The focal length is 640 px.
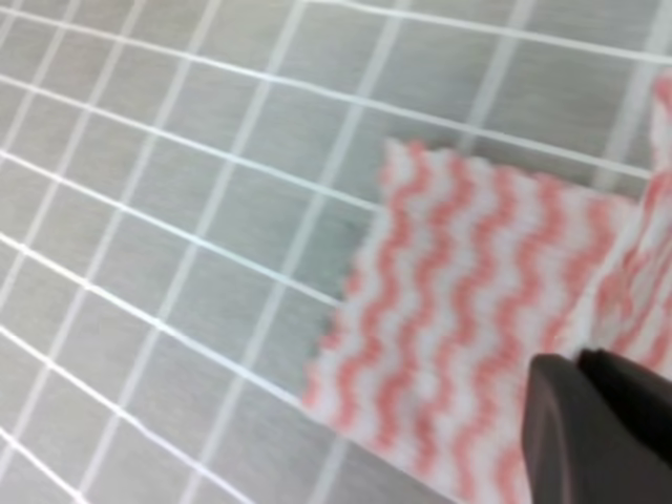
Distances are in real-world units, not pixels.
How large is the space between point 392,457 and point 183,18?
0.224 m

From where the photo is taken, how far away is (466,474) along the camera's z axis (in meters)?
0.208

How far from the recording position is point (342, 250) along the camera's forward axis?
0.240 meters

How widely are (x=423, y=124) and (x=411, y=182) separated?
0.023 m

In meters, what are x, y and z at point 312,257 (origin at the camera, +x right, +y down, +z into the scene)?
(-0.005, -0.005, 0.244)

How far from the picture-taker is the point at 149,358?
0.870 feet

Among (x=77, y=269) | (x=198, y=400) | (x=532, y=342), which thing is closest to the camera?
(x=532, y=342)

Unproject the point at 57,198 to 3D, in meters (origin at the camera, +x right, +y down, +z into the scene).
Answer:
(-0.130, -0.035, 0.312)

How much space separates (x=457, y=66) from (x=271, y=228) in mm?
94

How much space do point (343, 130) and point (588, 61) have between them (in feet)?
0.299

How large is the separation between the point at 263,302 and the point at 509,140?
0.358 feet

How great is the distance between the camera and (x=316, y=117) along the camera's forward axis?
0.262 metres

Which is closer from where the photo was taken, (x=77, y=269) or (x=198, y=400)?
(x=198, y=400)

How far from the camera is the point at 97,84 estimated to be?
1.052 ft

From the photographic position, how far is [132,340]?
0.889 ft

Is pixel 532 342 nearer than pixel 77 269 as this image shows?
Yes

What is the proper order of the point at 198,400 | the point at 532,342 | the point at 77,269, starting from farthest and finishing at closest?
the point at 77,269
the point at 198,400
the point at 532,342

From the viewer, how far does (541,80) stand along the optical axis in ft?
0.753

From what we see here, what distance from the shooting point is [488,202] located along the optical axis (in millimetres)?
226

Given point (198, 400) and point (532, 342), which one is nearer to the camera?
point (532, 342)

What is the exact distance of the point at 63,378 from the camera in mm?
281

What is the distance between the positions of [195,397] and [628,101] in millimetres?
189

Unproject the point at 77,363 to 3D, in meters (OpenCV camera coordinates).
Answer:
(-0.108, 0.041, 0.280)
